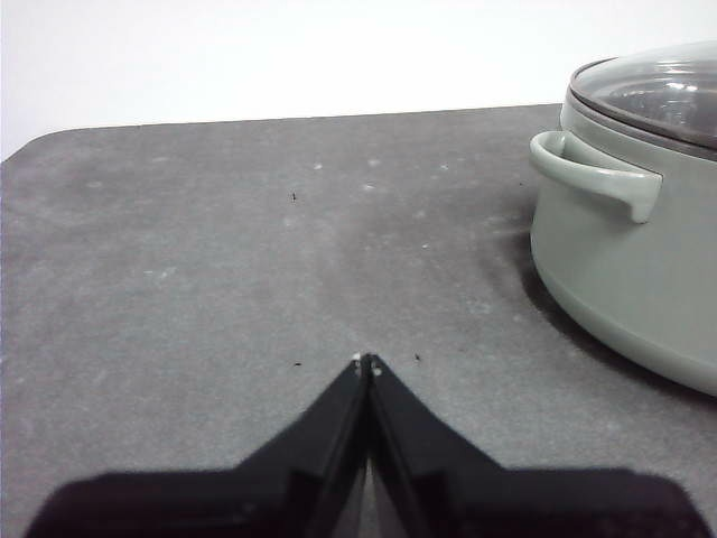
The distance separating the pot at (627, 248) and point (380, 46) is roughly 21.7 in.
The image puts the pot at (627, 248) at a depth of 10.0 in.
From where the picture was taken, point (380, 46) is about 27.8 in away.
